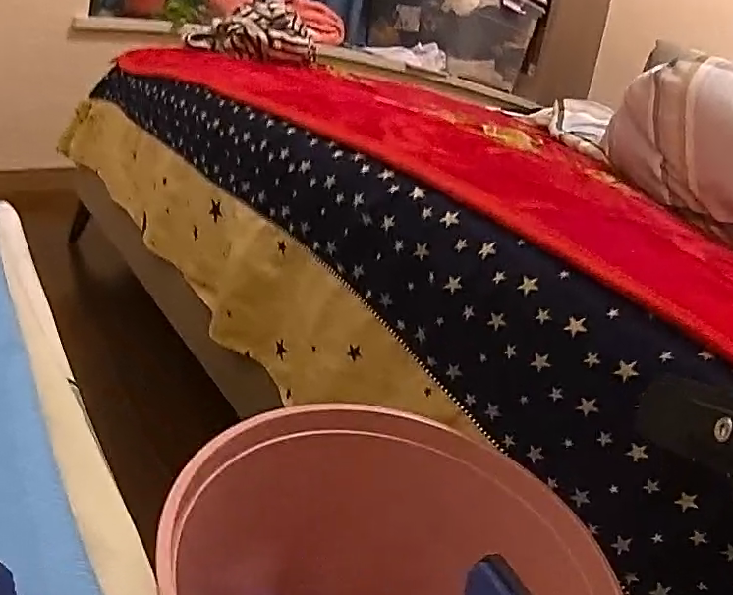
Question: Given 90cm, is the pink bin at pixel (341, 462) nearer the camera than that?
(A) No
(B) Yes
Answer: B

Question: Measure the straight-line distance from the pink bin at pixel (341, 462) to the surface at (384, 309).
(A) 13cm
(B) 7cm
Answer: A

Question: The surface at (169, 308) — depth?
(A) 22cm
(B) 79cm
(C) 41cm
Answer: B

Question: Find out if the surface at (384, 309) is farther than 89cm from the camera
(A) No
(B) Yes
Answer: A

